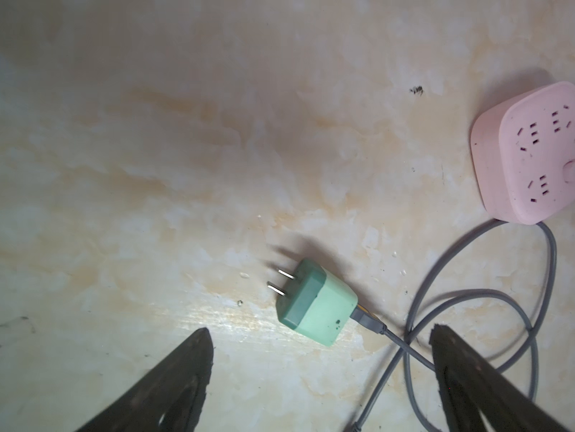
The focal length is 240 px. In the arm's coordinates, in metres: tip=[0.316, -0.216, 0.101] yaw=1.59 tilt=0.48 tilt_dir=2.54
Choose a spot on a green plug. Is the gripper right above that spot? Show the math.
Green plug: at (317, 300)
Spot straight below the gripper: (284, 269)
Offset right in the image ≈ 0.018 m
Offset up in the image ≈ -0.013 m
Image right, in the arm's axes = (cos(yaw), sin(yaw)) = (cos(1.59), sin(1.59)) = (-0.019, 1.000)
Image up, in the arm's axes = (-sin(yaw), cos(yaw)) = (-1.000, -0.019)
Move = offset right × image right + offset up × image up = 0.018 × (-0.019, 1.000) + (-0.013) × (-1.000, -0.019) = (0.013, 0.018) m
New position = tip + move = (0.316, -0.216) + (0.013, 0.018) = (0.329, -0.198) m
Distance to move = √(0.013² + 0.018²) = 0.022 m
Lined up (within 0.02 m)? 0.022 ≥ 0.02, so no
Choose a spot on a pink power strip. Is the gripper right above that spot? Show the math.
Pink power strip: at (530, 138)
Spot straight below the gripper: (284, 269)
Offset right in the image ≈ 0.190 m
Offset up in the image ≈ 0.091 m
Image right, in the arm's axes = (cos(yaw), sin(yaw)) = (cos(1.59), sin(1.59)) = (-0.019, 1.000)
Image up, in the arm's axes = (-sin(yaw), cos(yaw)) = (-1.000, -0.019)
Move = offset right × image right + offset up × image up = 0.190 × (-0.019, 1.000) + 0.091 × (-1.000, -0.019) = (-0.095, 0.188) m
New position = tip + move = (0.316, -0.216) + (-0.095, 0.188) = (0.221, -0.028) m
Distance to move = √((-0.095)² + 0.188²) = 0.211 m
Lined up (within 0.02 m)? 0.211 ≥ 0.02, so no
